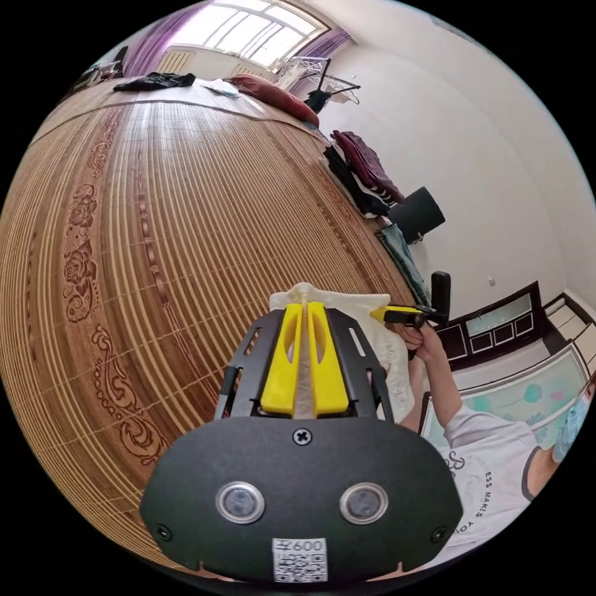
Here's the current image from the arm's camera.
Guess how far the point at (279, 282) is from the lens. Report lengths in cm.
39.4 cm

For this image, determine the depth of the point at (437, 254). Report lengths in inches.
121.5 in

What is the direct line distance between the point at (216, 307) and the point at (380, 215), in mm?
1278 mm

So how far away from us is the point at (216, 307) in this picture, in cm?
28.1 cm

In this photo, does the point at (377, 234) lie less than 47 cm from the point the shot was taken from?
no

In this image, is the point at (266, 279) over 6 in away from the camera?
yes

